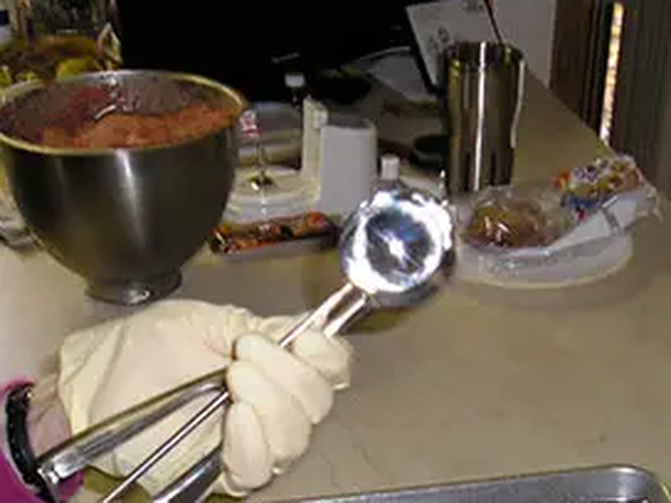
(1) Width across the metal tumbler located at (x=482, y=114), please. Report lengths in metres. Answer in a sentence.
Solution: Measured across, the metal tumbler located at (x=482, y=114) comes to 0.07 metres.
(2) Width across the stainless steel mixing bowl located at (x=117, y=186), please. Report lengths in metres. Answer in a sentence.
Solution: Measured across, the stainless steel mixing bowl located at (x=117, y=186) comes to 0.20 metres.
(3) How far from the metal tumbler located at (x=482, y=114) is the snack package located at (x=553, y=218), in metres? Answer in a sentence.
Solution: A string stretched from the snack package located at (x=553, y=218) to the metal tumbler located at (x=482, y=114) would measure 0.15 metres.
(4) How long is the metal tumbler located at (x=482, y=114), in metres? Answer in a sentence.
Solution: The actual length of the metal tumbler located at (x=482, y=114) is close to 0.14 metres.
(5) What is the depth value of the stainless steel mixing bowl located at (x=117, y=186), in metres? Answer in a sentence.
Solution: The camera sees the stainless steel mixing bowl located at (x=117, y=186) at a depth of 1.34 metres.
(6) Camera-to-snack package located at (x=553, y=218) range, in metres? Answer in a sentence.
Solution: By my estimate, the snack package located at (x=553, y=218) is 1.55 metres from the camera.
(7) depth of the metal tumbler located at (x=482, y=114)
Report lengths in metres. Answer in a sentence.
Solution: The camera is separated from the metal tumbler located at (x=482, y=114) by 1.63 metres.
